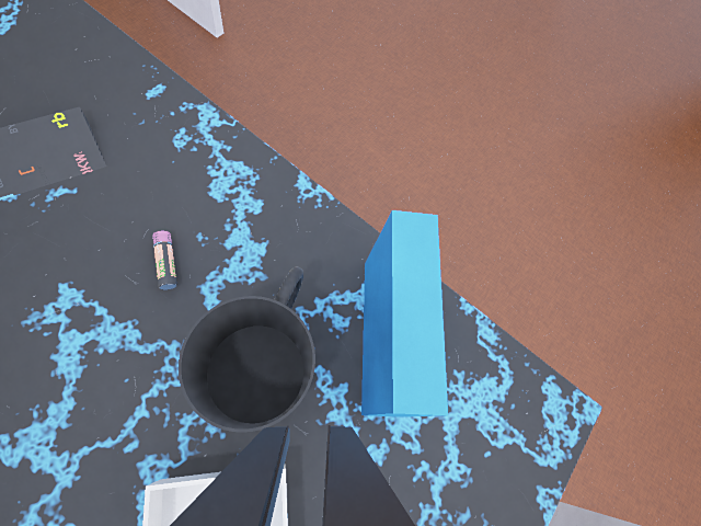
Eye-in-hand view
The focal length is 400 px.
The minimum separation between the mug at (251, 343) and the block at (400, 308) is 5 cm.
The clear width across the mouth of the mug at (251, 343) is 8 cm.
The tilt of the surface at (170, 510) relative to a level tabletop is 0°.
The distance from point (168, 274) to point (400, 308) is 20 cm.
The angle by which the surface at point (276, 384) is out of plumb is 90°.
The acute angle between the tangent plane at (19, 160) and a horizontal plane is 14°.
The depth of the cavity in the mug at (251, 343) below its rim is 7 cm.
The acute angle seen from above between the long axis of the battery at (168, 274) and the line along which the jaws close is 75°.
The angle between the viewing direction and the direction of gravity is 23°.
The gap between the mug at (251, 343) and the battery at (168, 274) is 6 cm.
